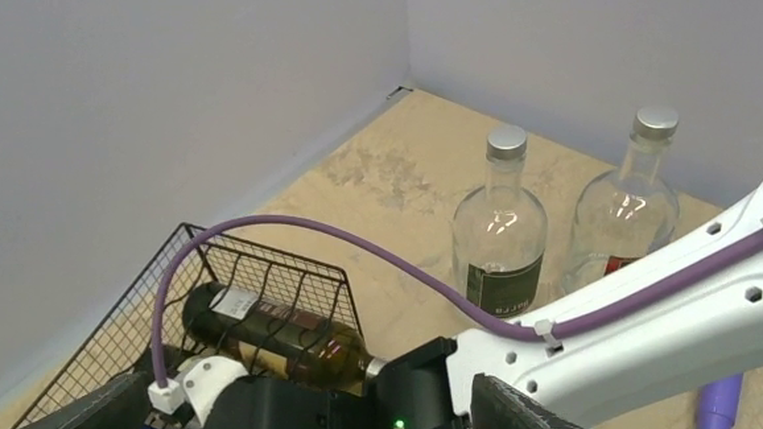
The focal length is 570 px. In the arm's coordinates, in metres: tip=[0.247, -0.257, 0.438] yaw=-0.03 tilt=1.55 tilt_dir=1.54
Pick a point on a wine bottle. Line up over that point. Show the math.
Wine bottle: at (289, 343)
Where the gripper would land: below the image
Error right in the image ≈ -0.093 m
Error up in the image ≈ 0.256 m
Image right, in the arm's axes = (cos(yaw), sin(yaw)) = (cos(-0.03), sin(-0.03)) = (1.000, -0.030)
Image up, in the arm's axes = (-sin(yaw), cos(yaw)) = (0.030, 1.000)
Move = error right × image right + error up × image up = -0.093 × (1.000, -0.030) + 0.256 × (0.030, 1.000) = (-0.085, 0.259) m
Target = tip + move = (0.247, -0.257) + (-0.085, 0.259) = (0.162, 0.002) m
Length of the move = √((-0.085)² + 0.259²) = 0.273 m
Lined up already (within 0.02 m)? 0.273 ≥ 0.02, so no
